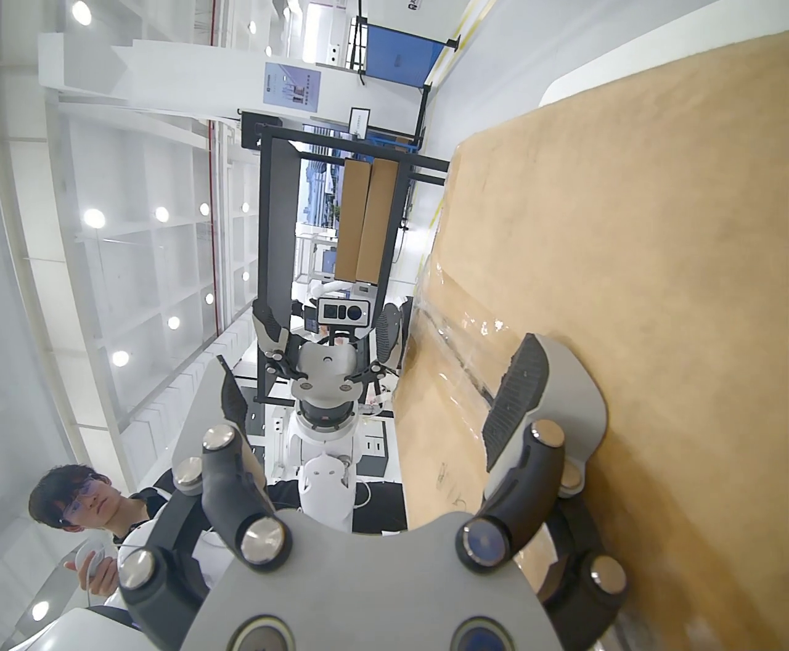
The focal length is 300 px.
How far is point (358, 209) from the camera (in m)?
0.732
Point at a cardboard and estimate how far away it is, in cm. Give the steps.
Location: (357, 170)
Endpoints: (343, 280), (358, 161)
Apparent span = √((358 − 343)² + (280 − 161)²) = 120 px
Real span ≈ 29.2 cm
Distance = focal length × real span / apparent span = 300 × 29.2 / 120 = 73.0 cm
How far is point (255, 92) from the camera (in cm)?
321.3
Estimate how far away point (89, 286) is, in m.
3.192
